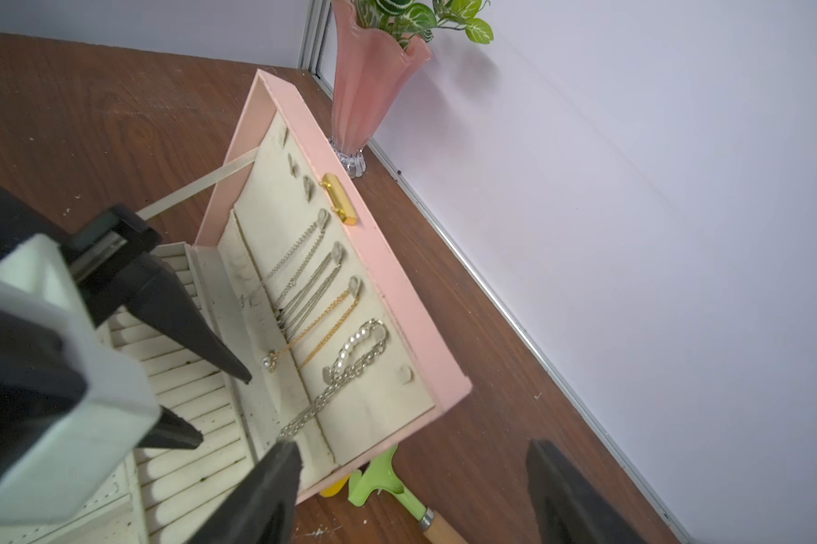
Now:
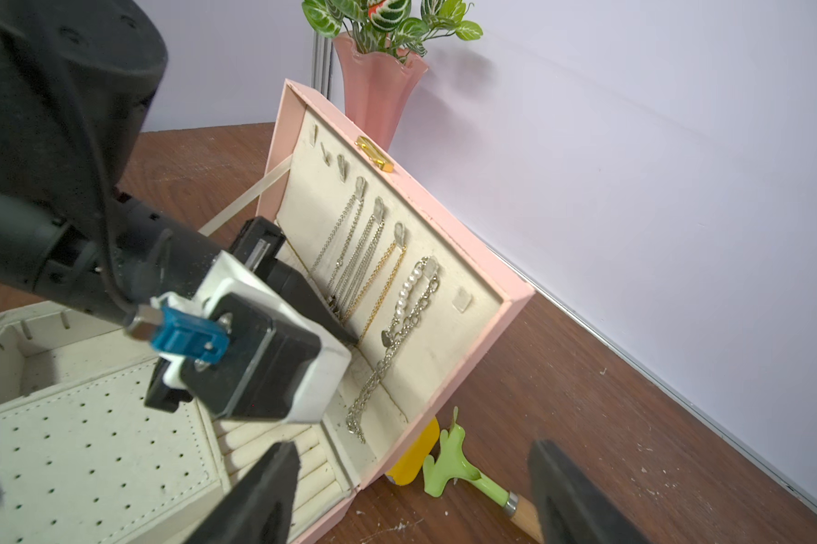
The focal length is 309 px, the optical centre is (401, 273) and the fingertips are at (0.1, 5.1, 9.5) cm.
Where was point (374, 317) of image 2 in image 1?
[319, 350]
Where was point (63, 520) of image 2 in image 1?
out of view
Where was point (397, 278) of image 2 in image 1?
[346, 325]
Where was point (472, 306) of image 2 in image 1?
[411, 383]
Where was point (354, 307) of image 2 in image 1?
[301, 335]
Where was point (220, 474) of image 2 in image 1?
[131, 487]
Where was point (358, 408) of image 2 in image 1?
[291, 432]
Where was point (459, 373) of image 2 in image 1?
[389, 439]
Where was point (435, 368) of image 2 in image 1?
[368, 424]
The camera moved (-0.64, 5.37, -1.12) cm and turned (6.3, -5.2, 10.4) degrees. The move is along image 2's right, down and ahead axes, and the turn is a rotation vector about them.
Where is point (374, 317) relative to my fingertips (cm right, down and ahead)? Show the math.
Match in image 1: (319, 350)
Lens distortion: small
Without the rotation = (319, 350) rotated by (-6.3, 5.2, -10.4) degrees = (364, 397)
Shift in y = 397 - 317 = 80 px
Pixels from centre = 397 - 273 = 124 px
Depth = (focal length * move down - pixels from centre * move ahead) / shift = (309 * 5.37 - 124 * (-1.12)) / 80 = (1659.33 - (-138.88)) / 80 = 1798.21 / 80 = 22.5 cm
Right of the camera ~ -2.0 cm
Down from the camera ~ 3.0 cm
From the fingertips = (right, down, depth) - fingertips = (-2.0, 3.0, 22.5) - (0.1, 5.1, 9.5) = (-2.1, -2.1, 13.0) cm
Between the fingers? no
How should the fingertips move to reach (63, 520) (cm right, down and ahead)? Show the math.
Match in image 1: out of view, so can't triangulate
Depth by eye ~ 19.5 cm
Right of the camera ~ -21.5 cm
Down from the camera ~ 14.6 cm
From the fingertips = (right, down, depth) - fingertips = (-21.5, 14.6, 19.5) - (0.1, 5.1, 9.5) = (-21.6, 9.5, 10.0) cm
Between the fingers? no
